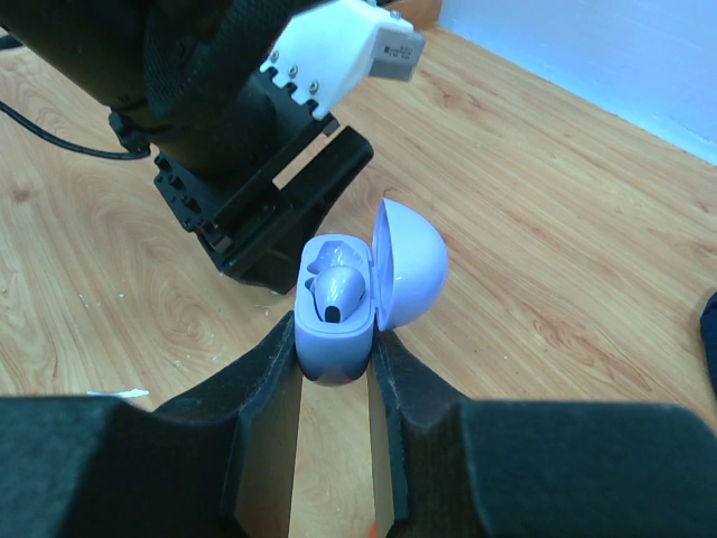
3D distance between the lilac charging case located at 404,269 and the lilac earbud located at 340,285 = 1.8 centimeters
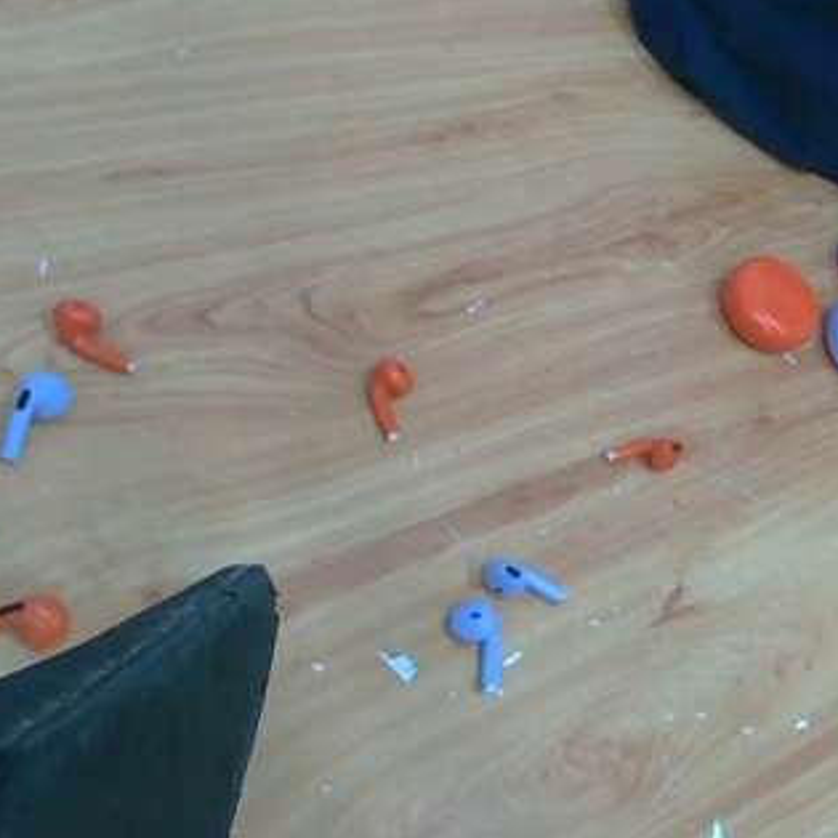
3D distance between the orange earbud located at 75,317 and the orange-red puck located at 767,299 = 29.7 centimeters
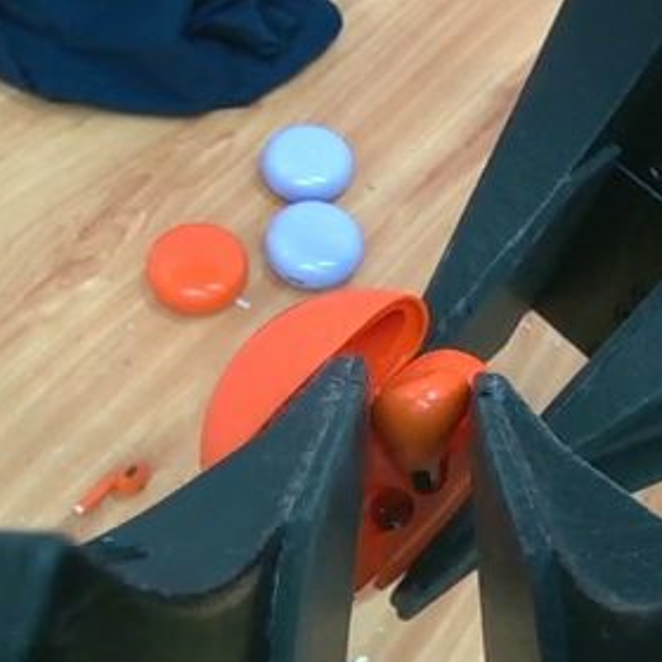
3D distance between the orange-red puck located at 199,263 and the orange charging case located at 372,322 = 31.9 centimeters
